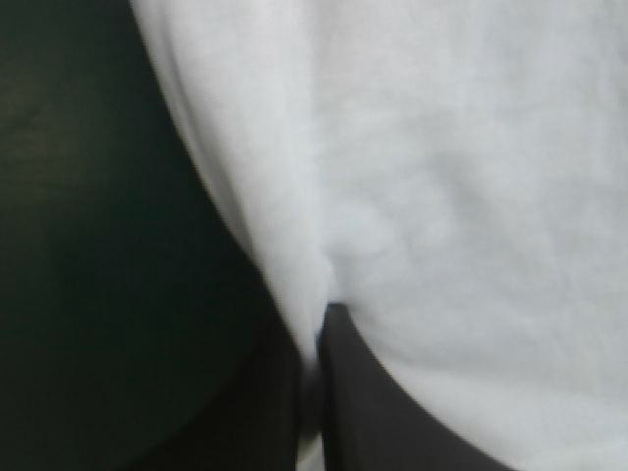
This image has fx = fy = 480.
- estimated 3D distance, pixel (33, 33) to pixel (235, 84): 35 mm
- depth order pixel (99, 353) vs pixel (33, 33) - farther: pixel (99, 353)
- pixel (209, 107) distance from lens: 93 mm
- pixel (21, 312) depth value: 106 mm
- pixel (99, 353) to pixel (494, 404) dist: 99 mm
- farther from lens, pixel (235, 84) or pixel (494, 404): pixel (494, 404)
